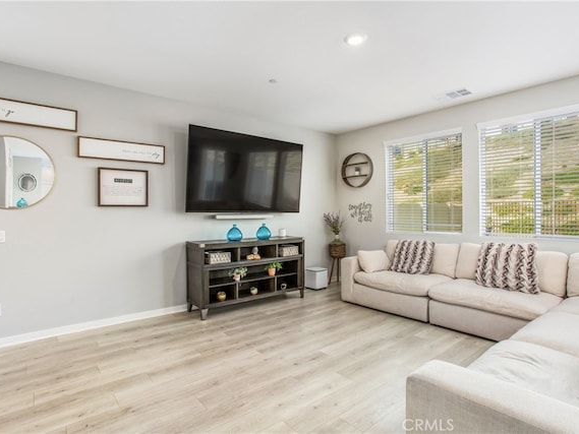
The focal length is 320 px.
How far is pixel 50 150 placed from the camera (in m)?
3.09

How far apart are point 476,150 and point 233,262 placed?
3282 millimetres

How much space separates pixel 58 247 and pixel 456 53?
4092mm

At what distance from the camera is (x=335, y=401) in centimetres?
207

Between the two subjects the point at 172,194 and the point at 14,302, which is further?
the point at 172,194

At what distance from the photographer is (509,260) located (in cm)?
335

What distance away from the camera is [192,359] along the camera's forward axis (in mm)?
2655

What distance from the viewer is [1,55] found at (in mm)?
2753

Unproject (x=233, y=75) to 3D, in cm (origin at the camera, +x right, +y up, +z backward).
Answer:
(-56, 141, -323)

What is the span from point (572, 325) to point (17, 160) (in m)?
4.61

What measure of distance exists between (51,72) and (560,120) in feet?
17.0

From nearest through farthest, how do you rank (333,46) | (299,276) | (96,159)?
(333,46)
(96,159)
(299,276)

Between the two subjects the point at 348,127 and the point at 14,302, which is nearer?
the point at 14,302

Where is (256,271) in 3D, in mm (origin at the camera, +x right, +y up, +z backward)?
(-458, -768, -4533)

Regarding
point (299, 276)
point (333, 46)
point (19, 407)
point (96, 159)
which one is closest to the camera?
point (19, 407)

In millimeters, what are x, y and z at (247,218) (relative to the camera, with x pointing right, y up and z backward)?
(-595, -14, -4596)

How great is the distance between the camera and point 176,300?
3.94 meters

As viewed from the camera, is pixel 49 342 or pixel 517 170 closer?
pixel 49 342

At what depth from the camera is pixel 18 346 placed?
9.46ft

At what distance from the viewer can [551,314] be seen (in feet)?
8.25

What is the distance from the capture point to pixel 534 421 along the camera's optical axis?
97 centimetres

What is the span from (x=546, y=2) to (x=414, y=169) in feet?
8.80

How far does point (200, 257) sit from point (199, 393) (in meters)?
1.72
